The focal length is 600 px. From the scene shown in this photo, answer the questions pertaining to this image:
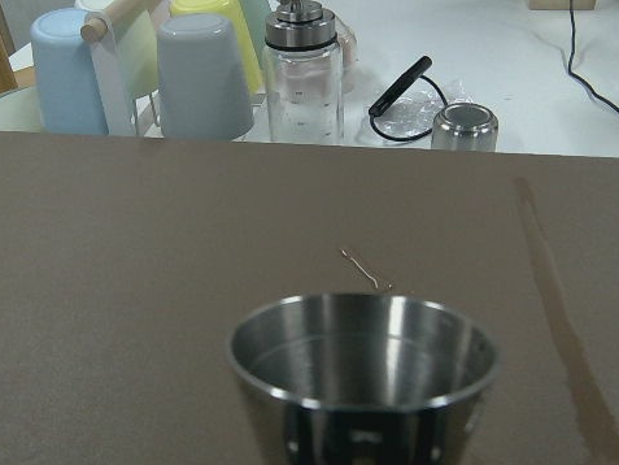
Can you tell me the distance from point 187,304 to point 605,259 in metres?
0.208

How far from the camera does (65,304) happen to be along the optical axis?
11.55 inches

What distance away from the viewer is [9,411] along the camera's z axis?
9.69 inches

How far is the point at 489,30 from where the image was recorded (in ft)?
2.750

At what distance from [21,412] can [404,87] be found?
1.537 feet

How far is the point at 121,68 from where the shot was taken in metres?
0.437

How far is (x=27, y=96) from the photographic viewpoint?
608 mm

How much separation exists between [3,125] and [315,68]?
0.351m

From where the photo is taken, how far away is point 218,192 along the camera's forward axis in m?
0.364

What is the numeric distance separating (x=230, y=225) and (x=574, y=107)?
476 millimetres

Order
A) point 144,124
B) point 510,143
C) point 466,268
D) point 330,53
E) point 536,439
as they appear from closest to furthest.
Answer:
point 536,439
point 466,268
point 330,53
point 144,124
point 510,143

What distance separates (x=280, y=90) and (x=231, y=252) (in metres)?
0.168

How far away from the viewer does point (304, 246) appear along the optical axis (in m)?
0.321

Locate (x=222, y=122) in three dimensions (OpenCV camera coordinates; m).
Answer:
(-0.066, -0.084, 0.458)

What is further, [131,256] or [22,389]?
[131,256]

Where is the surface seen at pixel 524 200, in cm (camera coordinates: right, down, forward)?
(12.3, -1.8, 34.6)

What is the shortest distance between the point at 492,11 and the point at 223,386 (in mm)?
821

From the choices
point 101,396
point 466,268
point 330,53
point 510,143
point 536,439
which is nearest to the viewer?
point 536,439

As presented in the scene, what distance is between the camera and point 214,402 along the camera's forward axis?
0.810 feet

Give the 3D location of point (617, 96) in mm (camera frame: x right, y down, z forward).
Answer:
(341, -151, 669)

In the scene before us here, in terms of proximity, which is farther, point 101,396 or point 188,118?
point 188,118

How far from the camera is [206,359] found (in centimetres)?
26.4

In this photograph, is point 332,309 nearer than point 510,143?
Yes
